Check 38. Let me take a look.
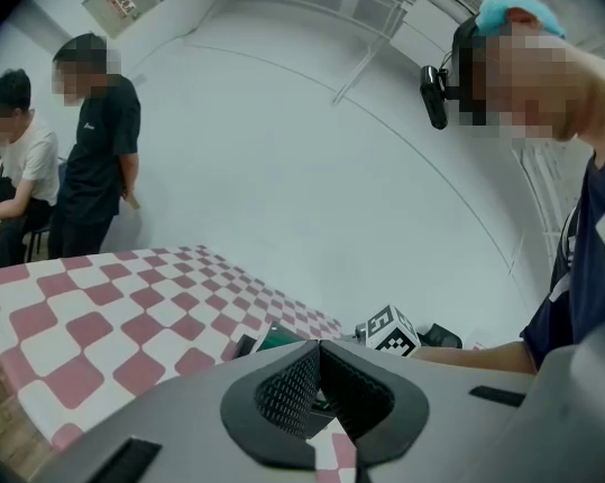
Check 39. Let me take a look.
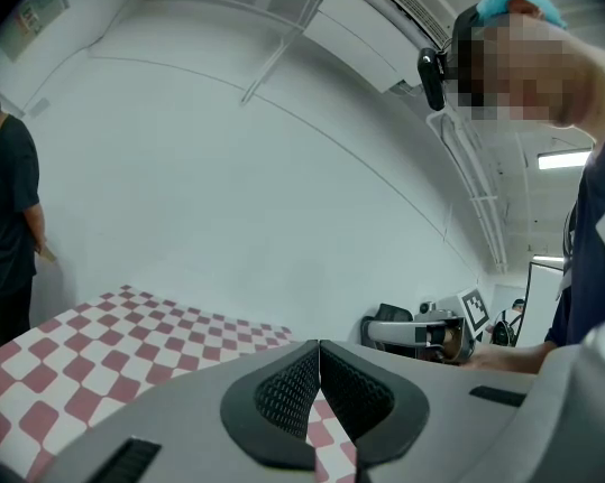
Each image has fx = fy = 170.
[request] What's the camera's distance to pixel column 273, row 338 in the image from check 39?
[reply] about 0.808 m
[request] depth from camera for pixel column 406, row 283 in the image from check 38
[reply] about 1.050 m
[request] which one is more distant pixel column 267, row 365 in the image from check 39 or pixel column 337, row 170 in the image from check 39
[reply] pixel column 337, row 170 in the image from check 39
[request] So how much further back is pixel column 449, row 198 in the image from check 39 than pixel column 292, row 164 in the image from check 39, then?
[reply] about 0.801 m
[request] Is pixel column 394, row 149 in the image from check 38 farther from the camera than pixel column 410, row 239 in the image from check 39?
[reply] no
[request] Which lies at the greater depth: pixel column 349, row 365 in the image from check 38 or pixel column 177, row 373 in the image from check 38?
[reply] pixel column 177, row 373 in the image from check 38
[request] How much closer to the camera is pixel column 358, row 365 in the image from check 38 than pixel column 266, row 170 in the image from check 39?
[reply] 0.926 m
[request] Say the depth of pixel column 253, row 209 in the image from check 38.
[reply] about 0.993 m
